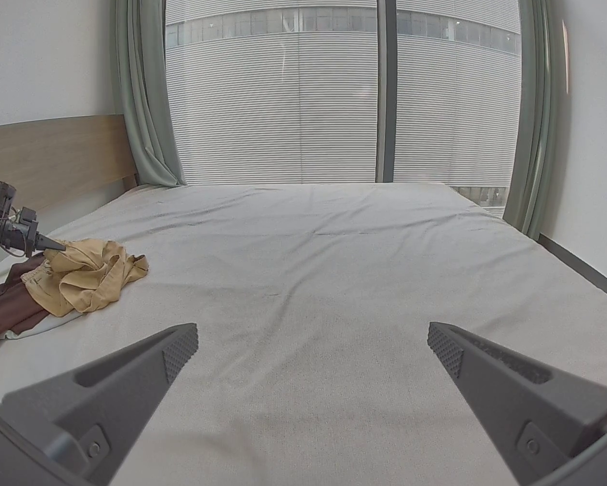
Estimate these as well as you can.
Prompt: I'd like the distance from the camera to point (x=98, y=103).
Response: approx. 1061 mm

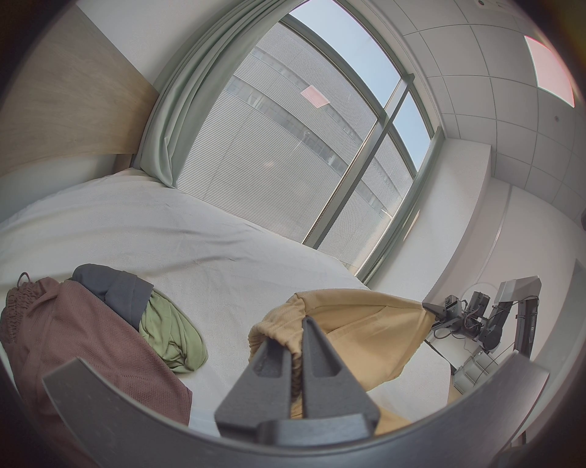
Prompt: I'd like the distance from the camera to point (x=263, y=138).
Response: approx. 1079 mm

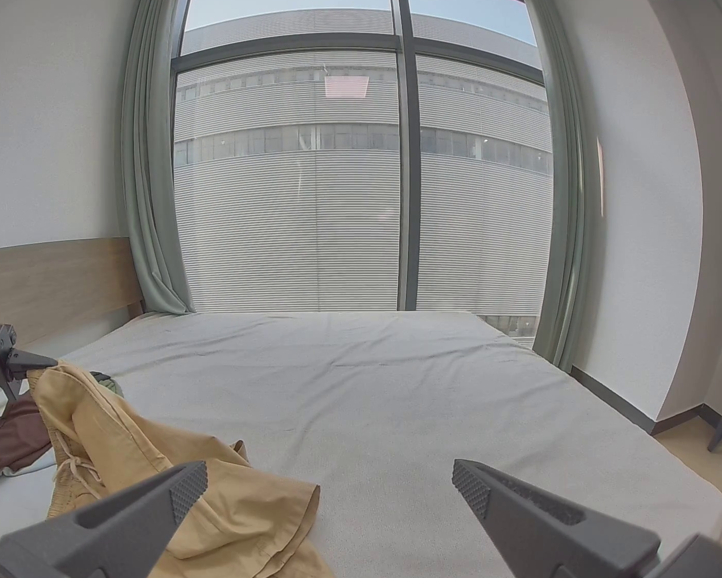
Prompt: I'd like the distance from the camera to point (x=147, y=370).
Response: approx. 653 mm

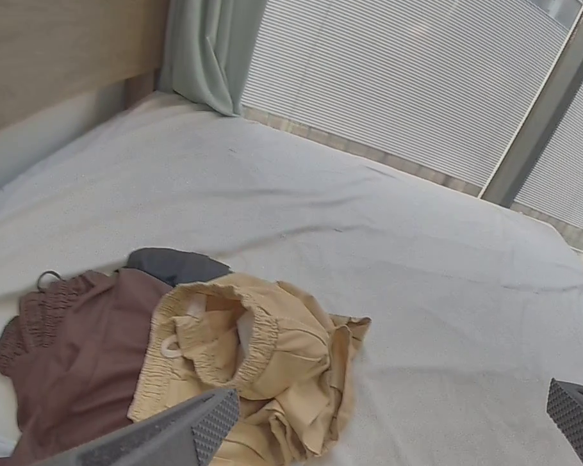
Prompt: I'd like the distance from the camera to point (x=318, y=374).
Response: approx. 399 mm

